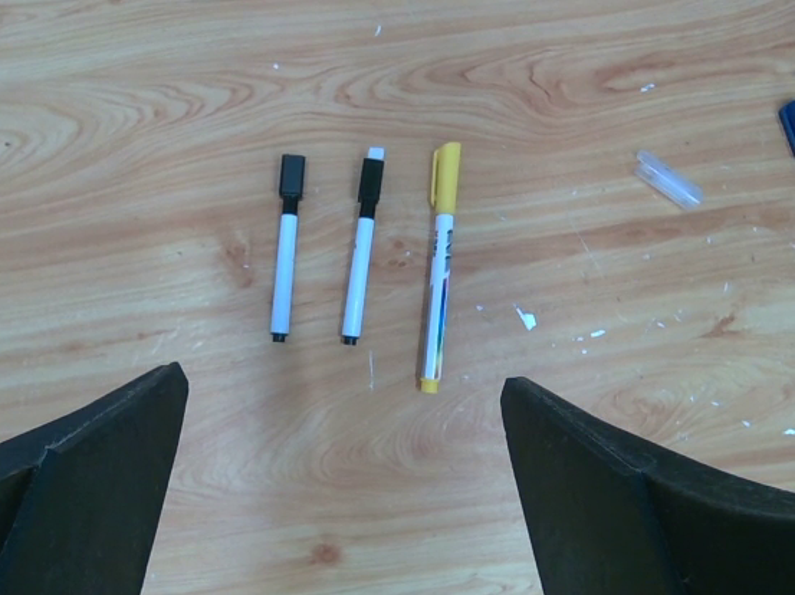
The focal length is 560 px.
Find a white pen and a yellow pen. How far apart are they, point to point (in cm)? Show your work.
White pen: pixel (371, 174), depth ≈ 31.2 cm
Yellow pen: pixel (444, 174), depth ≈ 31.7 cm
Offset across the image ≈ 4.2 cm
Depth offset = 31.7 − 31.2 = 0.5 cm
Straight-line distance = √(offset across the image² + depth offset²) = √(4.2² + 0.5²) = 4.2 cm
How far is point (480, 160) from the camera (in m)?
0.328
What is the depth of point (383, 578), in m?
0.308
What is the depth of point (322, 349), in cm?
31.7
